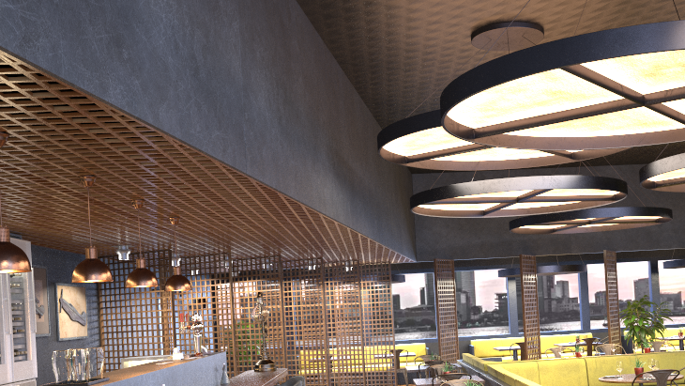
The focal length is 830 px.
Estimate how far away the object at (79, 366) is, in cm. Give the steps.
Endpoints: (79, 348), (80, 381)
True span ≈ 19.0 cm
Span in pixels = √((80 - 79)² + (381 - 348)²) = 33 px
Distance = focal length × true span / span in pixels = 830 × 19.0 / 33 = 477.9 cm
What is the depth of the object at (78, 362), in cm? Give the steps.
Endpoints: (79, 348), (80, 380)
True span ≈ 19.1 cm
Span in pixels = √((80 - 79)² + (380 - 348)²) = 32 px
Distance = focal length × true span / span in pixels = 830 × 19.1 / 32 = 495.4 cm
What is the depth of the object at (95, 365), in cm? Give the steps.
Endpoints: (94, 347), (96, 379)
True span ≈ 19.7 cm
Span in pixels = √((96 - 94)² + (379 - 347)²) = 32 px
Distance = focal length × true span / span in pixels = 830 × 19.7 / 32 = 511.0 cm
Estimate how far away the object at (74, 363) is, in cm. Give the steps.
Endpoints: (75, 348), (76, 381)
True span ≈ 19.8 cm
Span in pixels = √((76 - 75)² + (381 - 348)²) = 33 px
Distance = focal length × true span / span in pixels = 830 × 19.8 / 33 = 498.0 cm
